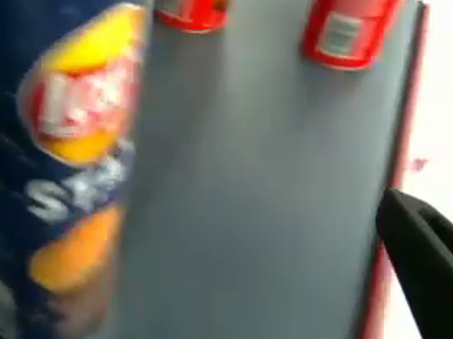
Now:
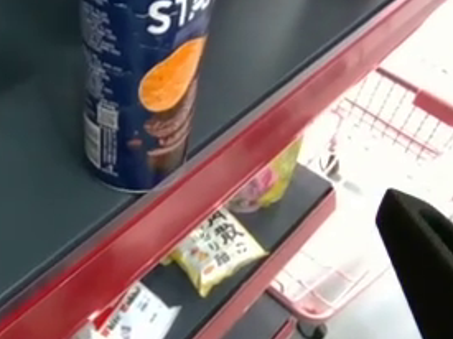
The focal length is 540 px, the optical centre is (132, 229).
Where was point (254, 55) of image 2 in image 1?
[307, 249]
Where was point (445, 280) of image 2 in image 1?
on the gripper
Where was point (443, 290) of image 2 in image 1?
on the gripper
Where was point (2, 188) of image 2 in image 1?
out of view
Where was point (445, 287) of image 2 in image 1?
on the gripper
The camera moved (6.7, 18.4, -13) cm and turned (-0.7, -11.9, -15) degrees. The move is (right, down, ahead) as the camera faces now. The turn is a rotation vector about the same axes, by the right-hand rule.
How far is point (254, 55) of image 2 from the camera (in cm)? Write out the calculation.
Match in image 1: (307, 249)
Lens distortion: small
With the camera's turn undone = (307, 249) rotated by (0.7, 11.9, 15) degrees = (429, 308)
Shift in y = 308 - 55 = 253 px
Pixels from centre = 308 - 229 = 79 px
Depth = (focal length * move down - pixels from centre * move ahead) / shift = (540 * 18.4 - 79 * (-13)) / 253 = (9936 - (-1027)) / 253 = 10963 / 253 = 43.3 cm
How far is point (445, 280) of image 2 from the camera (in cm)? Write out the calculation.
Match in image 1: it moves with the camera, so can't triangulate
Estimated depth ~ 10.1 cm
